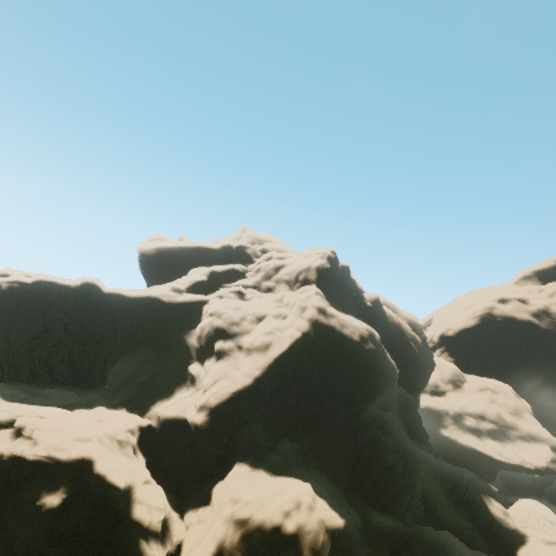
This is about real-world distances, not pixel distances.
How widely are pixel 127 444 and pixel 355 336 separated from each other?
80.1 feet

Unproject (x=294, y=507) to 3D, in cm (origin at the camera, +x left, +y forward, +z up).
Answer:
(-105, 2693, -1541)

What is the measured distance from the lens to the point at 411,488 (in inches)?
1481

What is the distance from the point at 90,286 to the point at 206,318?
42.4 ft

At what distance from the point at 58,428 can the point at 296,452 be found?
18.7m

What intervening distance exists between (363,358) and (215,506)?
71.0 ft

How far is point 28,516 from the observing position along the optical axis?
23.0 metres

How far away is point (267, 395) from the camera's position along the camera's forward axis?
38.0m

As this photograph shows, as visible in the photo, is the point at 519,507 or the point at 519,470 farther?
the point at 519,470

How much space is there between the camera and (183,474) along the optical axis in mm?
32900

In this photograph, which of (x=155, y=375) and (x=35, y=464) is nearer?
(x=35, y=464)

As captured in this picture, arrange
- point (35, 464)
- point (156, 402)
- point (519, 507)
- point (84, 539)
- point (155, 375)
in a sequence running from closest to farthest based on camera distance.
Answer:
point (84, 539)
point (35, 464)
point (156, 402)
point (155, 375)
point (519, 507)

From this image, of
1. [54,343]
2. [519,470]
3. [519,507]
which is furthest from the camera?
[519,470]

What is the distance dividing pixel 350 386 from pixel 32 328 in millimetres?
33536

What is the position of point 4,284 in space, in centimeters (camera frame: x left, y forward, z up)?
(2926, 4491, -97)

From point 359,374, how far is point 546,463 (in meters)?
55.7

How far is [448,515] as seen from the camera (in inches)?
1619

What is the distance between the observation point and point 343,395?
39867mm

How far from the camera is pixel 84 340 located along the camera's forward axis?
4593cm

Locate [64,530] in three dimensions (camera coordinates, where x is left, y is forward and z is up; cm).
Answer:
(1200, 2213, -1422)

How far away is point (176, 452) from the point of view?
109ft

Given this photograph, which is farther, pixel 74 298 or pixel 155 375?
pixel 74 298

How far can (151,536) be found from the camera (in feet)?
76.8
